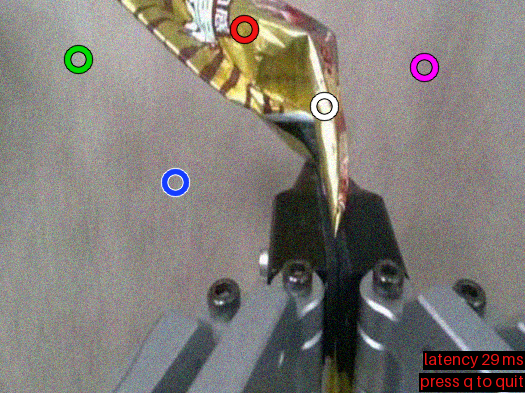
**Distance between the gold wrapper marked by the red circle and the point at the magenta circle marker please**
246 mm.

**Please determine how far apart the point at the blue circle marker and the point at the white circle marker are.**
156 mm.

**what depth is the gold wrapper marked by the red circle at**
126 mm.

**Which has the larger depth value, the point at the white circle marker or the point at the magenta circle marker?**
The point at the magenta circle marker.

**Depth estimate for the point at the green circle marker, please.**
282 mm.

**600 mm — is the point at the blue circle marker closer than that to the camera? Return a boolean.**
True

